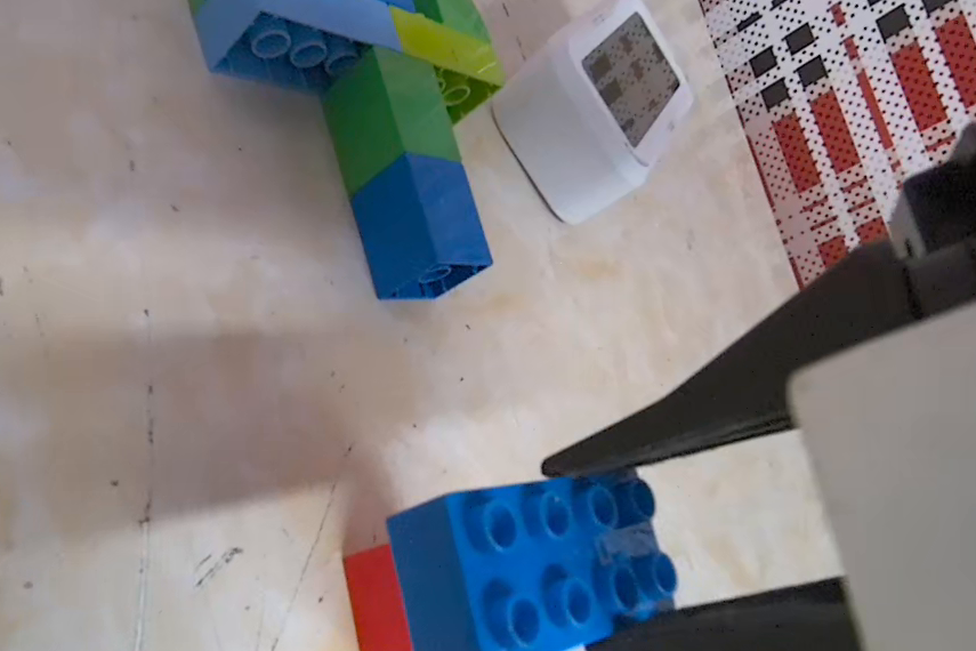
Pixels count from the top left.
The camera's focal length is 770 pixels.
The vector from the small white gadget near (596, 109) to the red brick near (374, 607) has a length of 0.24 metres.
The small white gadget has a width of 0.08 metres.
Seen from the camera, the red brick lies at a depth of 0.23 metres.
